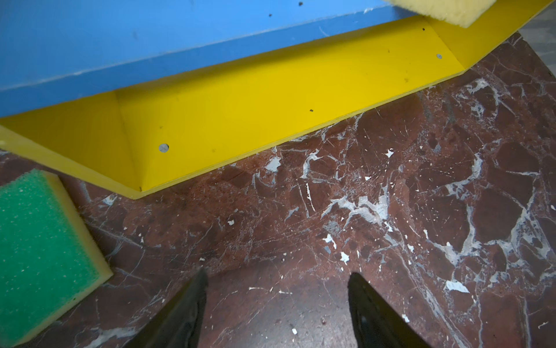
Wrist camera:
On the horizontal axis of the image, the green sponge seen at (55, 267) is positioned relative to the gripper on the left.
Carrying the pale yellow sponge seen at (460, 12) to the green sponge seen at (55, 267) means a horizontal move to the left in the frame.
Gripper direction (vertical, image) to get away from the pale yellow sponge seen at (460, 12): down.
